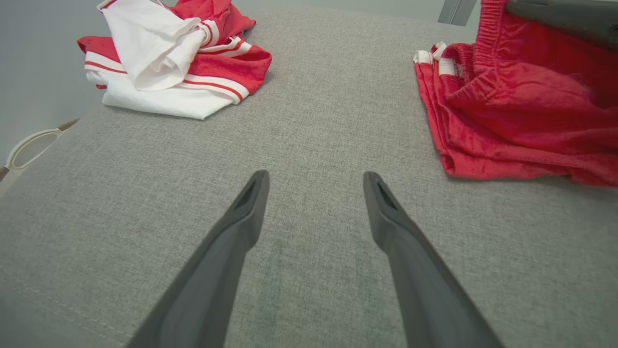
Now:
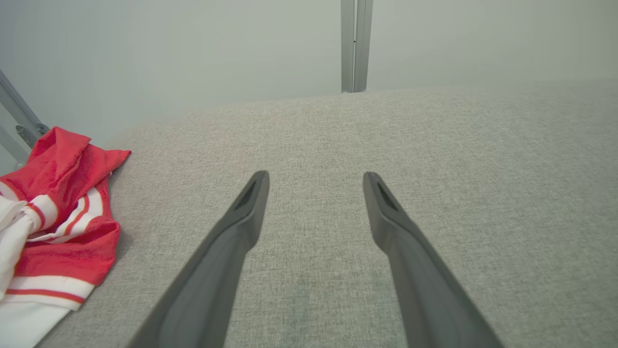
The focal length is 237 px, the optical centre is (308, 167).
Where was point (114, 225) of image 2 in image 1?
[267, 55]
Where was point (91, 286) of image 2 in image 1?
[247, 91]
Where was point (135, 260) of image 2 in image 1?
[277, 87]
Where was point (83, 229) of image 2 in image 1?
[247, 49]
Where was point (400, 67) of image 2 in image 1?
hidden
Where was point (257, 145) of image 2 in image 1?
[373, 37]
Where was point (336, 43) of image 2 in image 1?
out of view
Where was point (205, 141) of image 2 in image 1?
[323, 26]
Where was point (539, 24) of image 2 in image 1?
out of view
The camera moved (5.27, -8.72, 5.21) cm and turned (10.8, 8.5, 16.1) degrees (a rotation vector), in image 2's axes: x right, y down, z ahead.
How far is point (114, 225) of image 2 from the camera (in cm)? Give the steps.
In image 1: (267, 55)
Lens distortion: too large to triangulate
Depth ≈ 17.2 cm
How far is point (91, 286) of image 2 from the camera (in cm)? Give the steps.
In image 1: (247, 91)
Lens distortion: too large to triangulate
Depth ≈ 15.4 cm
